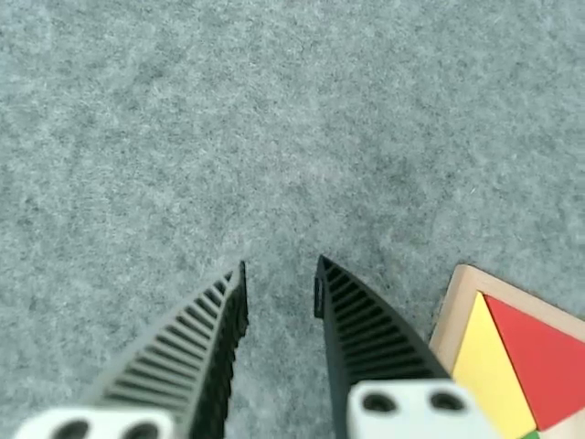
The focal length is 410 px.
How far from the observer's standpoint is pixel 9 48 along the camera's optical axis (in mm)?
182

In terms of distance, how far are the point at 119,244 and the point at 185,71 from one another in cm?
8.7

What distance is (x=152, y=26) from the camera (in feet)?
0.652

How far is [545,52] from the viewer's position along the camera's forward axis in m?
0.248

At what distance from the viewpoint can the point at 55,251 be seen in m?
0.170

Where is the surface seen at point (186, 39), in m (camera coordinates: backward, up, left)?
(-0.201, 0.088, 0.051)

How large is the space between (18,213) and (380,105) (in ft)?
0.575

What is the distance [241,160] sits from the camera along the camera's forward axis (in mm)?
194

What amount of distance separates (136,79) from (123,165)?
0.138 feet

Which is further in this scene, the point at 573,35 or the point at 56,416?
the point at 573,35

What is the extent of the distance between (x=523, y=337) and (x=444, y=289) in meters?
0.042

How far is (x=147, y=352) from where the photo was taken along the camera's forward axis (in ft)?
0.299

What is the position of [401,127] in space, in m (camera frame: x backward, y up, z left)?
(-0.217, 0.049, -0.058)

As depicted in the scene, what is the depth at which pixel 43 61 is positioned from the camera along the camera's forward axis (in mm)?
184

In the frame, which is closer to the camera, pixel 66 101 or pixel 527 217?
pixel 66 101

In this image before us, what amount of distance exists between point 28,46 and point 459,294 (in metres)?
0.227

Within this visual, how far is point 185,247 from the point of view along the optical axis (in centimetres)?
18.0

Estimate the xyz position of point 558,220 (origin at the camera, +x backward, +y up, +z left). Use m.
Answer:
(-0.227, 0.000, -0.146)

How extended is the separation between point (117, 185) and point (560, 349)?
22.2cm

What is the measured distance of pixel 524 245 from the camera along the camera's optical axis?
219 mm

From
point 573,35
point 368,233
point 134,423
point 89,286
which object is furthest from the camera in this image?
point 573,35

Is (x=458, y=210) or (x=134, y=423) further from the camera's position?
(x=458, y=210)

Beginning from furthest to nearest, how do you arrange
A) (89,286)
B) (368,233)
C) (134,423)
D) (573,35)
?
(573,35) > (368,233) > (89,286) > (134,423)
